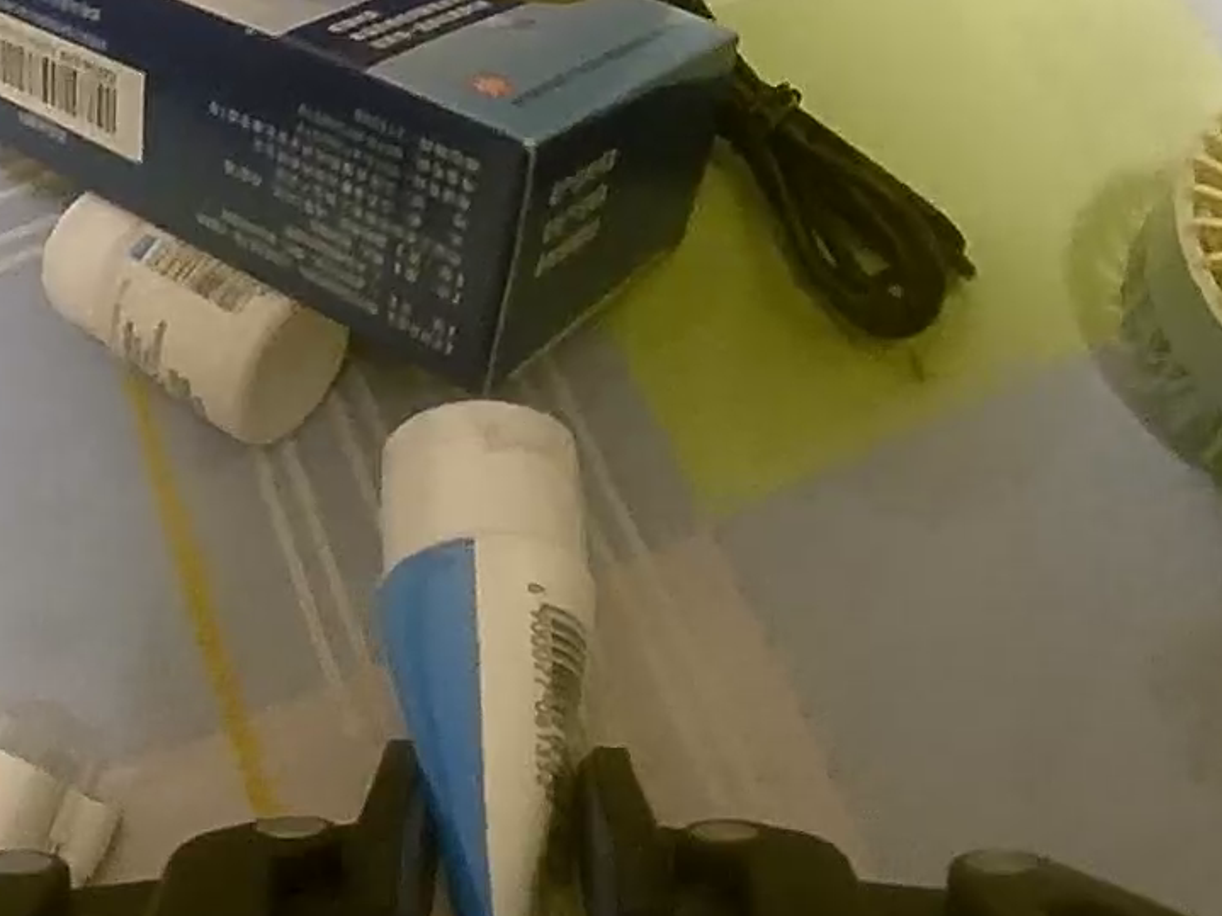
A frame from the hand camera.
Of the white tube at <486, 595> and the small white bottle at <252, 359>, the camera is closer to the white tube.
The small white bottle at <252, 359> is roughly 2.0cm across.
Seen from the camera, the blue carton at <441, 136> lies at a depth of 15.2cm.
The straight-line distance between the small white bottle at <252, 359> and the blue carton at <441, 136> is 4.9cm.
